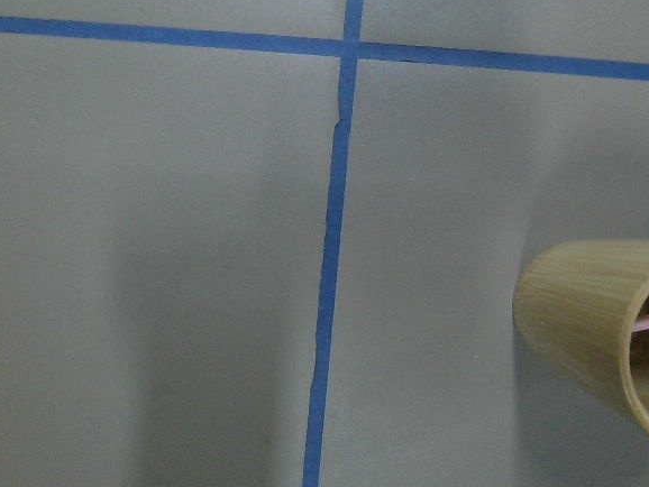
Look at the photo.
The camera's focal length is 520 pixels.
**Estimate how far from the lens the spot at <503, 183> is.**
313 mm

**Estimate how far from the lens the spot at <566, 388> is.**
314 mm

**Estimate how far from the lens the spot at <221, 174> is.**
322 mm

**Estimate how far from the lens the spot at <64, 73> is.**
326 mm

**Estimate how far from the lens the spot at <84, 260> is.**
328 mm

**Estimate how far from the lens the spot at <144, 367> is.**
328 mm

